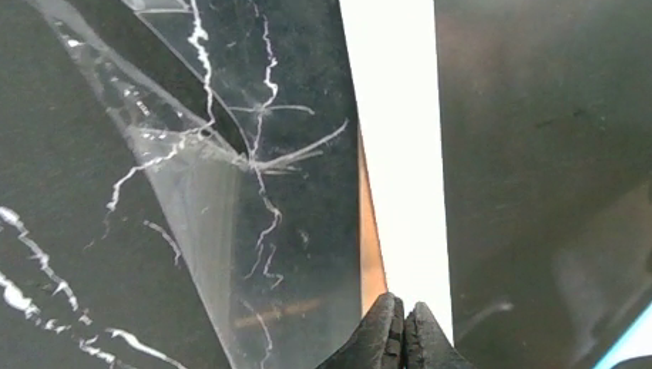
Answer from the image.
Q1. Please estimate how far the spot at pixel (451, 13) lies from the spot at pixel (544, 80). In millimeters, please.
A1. 27 mm

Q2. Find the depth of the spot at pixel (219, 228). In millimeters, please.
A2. 149 mm

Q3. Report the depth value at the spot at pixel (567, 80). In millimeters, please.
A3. 127 mm

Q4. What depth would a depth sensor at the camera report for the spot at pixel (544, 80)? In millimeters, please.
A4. 127 mm

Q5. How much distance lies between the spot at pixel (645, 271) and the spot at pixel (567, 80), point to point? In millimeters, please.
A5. 78 mm

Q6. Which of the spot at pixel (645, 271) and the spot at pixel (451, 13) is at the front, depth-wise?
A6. The spot at pixel (451, 13)

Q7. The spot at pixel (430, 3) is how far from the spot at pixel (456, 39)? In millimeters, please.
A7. 9 mm

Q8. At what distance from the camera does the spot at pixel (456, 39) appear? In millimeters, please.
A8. 119 mm

